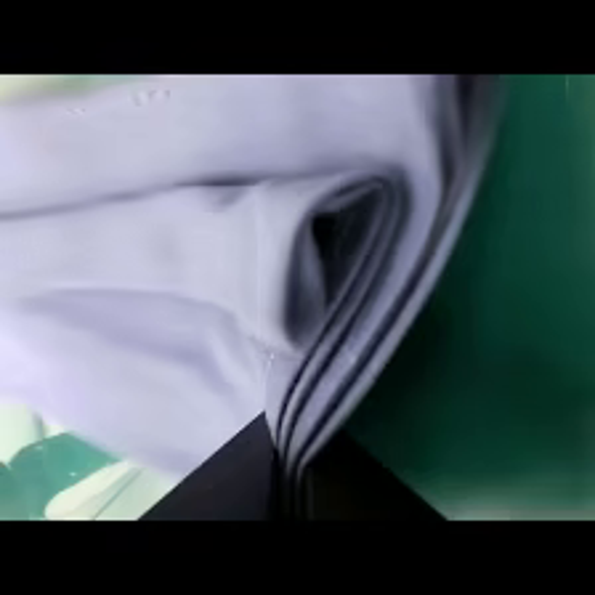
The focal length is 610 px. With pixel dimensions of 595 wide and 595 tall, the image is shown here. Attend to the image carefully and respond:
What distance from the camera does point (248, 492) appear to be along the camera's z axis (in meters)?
0.114

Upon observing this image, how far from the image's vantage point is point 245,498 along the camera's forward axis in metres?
0.112

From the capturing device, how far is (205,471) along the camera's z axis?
0.404ft

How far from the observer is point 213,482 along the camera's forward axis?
0.387 ft

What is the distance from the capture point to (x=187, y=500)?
4.35 inches

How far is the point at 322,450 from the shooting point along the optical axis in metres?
0.132

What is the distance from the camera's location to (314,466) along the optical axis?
0.413ft

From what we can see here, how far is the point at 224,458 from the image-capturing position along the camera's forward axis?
5.10 inches

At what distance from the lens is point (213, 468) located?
0.124 metres
